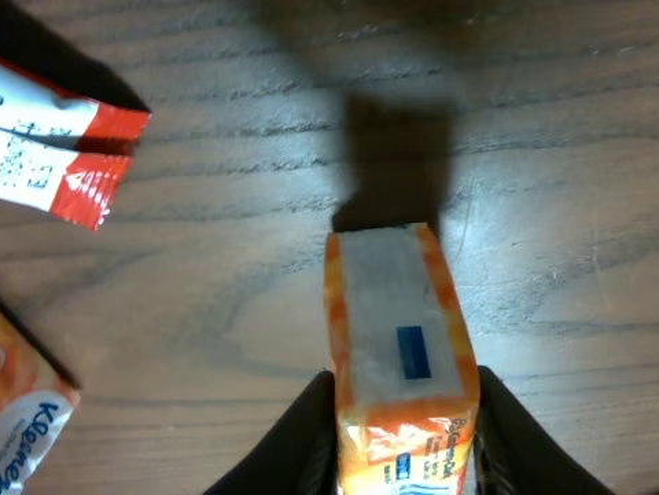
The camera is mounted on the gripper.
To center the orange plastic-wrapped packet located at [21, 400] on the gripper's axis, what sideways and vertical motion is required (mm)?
left 113 mm; down 27 mm
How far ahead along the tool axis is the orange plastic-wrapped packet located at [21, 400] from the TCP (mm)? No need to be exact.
~29 mm
